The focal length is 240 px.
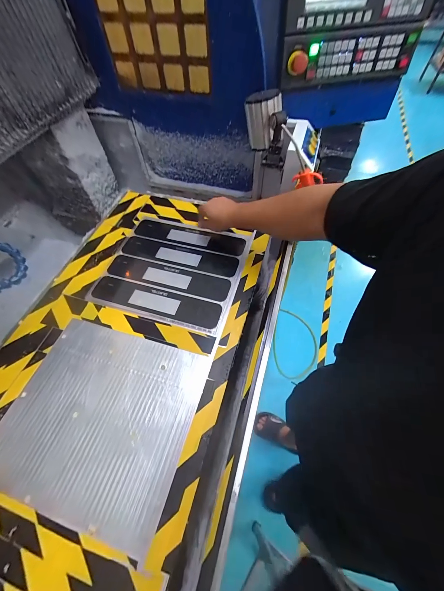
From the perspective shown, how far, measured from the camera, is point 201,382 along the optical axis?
466 mm

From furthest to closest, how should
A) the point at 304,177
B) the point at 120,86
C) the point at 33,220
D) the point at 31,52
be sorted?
the point at 33,220
the point at 120,86
the point at 31,52
the point at 304,177

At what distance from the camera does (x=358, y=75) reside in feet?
2.289

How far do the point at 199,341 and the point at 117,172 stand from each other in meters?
0.924

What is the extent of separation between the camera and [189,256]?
632 mm

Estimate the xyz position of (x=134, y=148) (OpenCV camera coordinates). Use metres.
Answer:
(-0.334, -0.563, 0.927)

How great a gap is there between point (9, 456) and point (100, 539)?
21.0 centimetres

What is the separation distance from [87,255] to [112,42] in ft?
2.099

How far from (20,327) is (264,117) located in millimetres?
777

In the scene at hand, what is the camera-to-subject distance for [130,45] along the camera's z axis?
0.692m

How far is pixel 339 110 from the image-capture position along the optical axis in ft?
2.531

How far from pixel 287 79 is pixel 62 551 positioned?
1.088 m

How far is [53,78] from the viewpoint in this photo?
65.6 cm

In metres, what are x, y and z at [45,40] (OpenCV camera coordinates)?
(-0.448, -0.650, 0.615)

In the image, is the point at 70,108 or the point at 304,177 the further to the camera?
the point at 70,108

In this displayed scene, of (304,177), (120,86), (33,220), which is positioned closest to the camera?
(304,177)

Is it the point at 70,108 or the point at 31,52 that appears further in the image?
the point at 70,108

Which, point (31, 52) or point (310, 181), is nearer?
point (310, 181)

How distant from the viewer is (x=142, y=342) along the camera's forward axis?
511mm

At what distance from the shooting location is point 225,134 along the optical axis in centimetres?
79.8

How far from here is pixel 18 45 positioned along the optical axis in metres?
0.566

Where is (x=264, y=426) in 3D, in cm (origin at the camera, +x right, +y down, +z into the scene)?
(20.0, 61.8, 113.8)

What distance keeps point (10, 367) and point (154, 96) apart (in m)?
0.859
